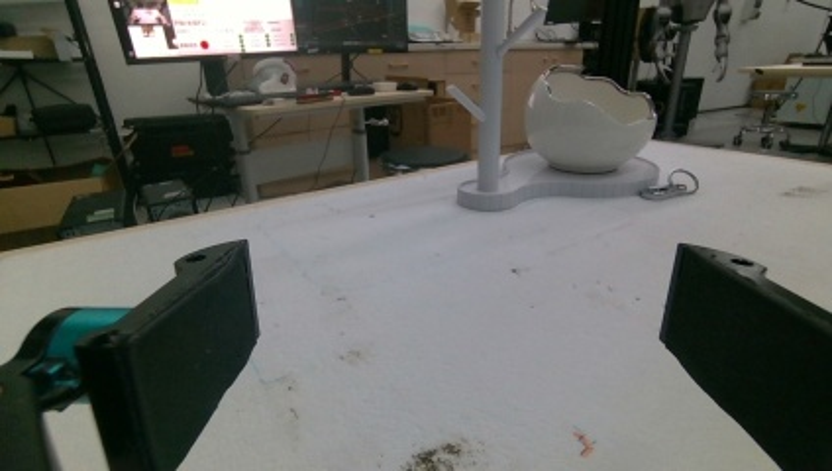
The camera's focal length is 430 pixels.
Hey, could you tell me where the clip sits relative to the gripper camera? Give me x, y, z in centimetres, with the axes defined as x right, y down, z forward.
(26.1, -4.2, 42.4)
